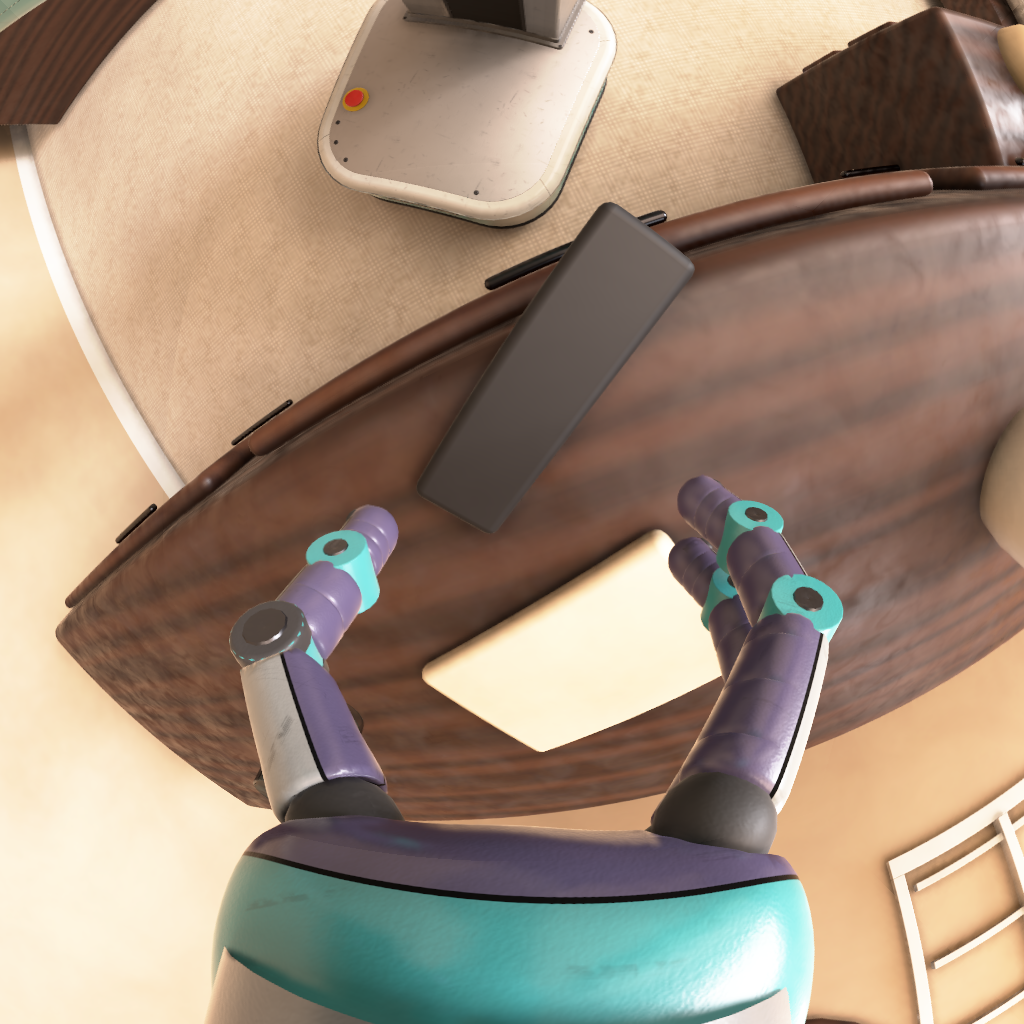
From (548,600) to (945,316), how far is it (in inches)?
11.84

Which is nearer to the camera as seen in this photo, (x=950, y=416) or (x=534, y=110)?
(x=950, y=416)

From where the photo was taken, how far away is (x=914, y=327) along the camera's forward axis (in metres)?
0.159

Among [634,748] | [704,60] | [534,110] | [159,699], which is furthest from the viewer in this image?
[704,60]

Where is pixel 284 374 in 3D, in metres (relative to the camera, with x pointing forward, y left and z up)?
(0.991, 0.577, 0.349)

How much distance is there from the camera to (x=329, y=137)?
511mm

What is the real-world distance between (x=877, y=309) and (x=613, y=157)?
82.0 cm

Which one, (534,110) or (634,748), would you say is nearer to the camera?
(634,748)

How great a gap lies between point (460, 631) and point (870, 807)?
1.166 meters

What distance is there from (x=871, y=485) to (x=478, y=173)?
67.0 cm

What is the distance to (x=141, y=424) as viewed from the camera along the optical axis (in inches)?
41.80

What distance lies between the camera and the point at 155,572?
0.298m

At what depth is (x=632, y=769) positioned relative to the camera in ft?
1.285

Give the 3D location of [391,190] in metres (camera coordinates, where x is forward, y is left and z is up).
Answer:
(0.571, 0.195, 0.520)

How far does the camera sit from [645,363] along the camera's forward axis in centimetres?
19.2

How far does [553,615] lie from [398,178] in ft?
2.289

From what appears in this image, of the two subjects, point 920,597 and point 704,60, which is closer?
point 920,597

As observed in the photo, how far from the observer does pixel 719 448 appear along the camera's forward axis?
0.211m

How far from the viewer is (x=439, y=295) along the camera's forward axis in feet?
2.891

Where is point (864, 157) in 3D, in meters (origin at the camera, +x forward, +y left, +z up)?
(0.439, -0.646, 0.650)

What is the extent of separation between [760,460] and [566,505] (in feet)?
0.359

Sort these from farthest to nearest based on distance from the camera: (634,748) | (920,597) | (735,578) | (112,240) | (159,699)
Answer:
(112,240), (159,699), (634,748), (920,597), (735,578)

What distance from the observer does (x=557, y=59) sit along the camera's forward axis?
432mm
